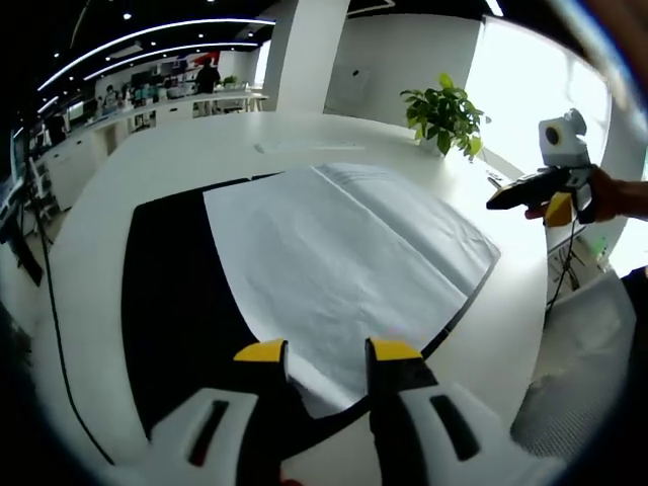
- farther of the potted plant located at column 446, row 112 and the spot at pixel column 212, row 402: potted plant located at column 446, row 112
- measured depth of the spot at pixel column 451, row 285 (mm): 190
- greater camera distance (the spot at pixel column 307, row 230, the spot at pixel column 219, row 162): spot at pixel column 219, row 162
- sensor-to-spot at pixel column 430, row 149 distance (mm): 749
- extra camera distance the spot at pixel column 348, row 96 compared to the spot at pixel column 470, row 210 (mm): 2346
